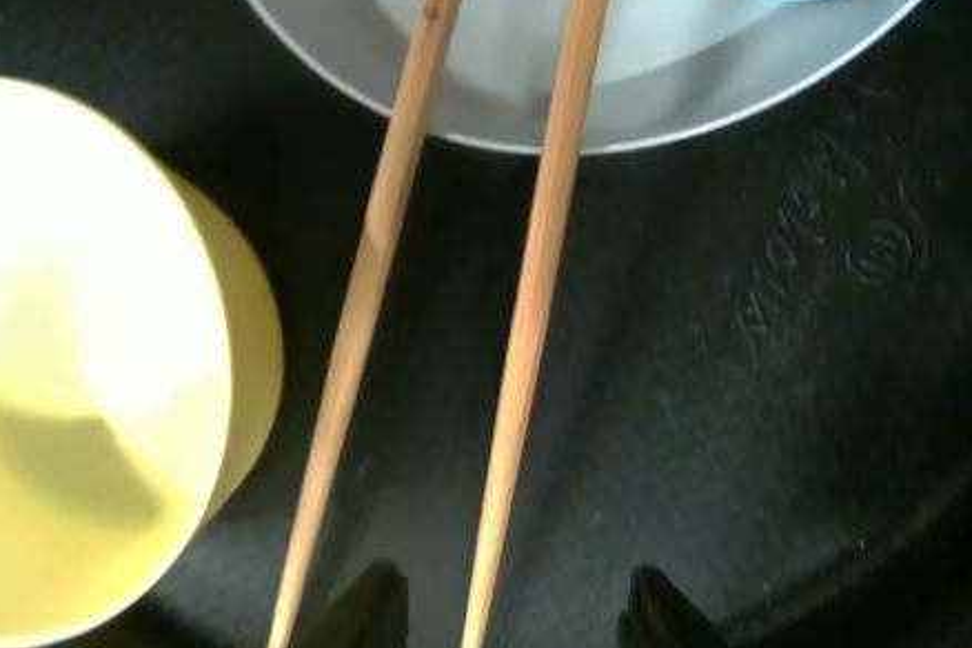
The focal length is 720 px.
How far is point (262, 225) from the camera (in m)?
0.191
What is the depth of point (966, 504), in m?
0.162
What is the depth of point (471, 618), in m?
0.185
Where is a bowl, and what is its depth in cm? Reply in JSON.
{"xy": [43, 349], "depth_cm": 19.7}
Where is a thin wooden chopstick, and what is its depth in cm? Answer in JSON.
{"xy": [493, 544], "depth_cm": 18.3}
